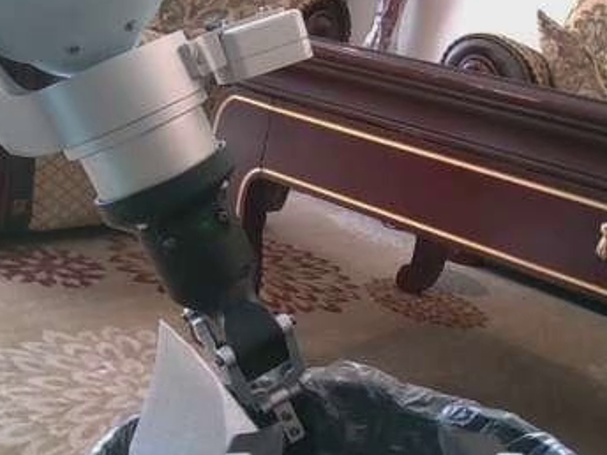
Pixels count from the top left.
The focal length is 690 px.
depth at point x=6, y=383	90.0 cm
range to point x=406, y=286	169.4 cm
point x=376, y=67 depth	88.8 cm
farther from camera (point x=390, y=59 vs point x=106, y=23)	point x=390, y=59
camera-to-point x=389, y=328 distance	141.0 cm
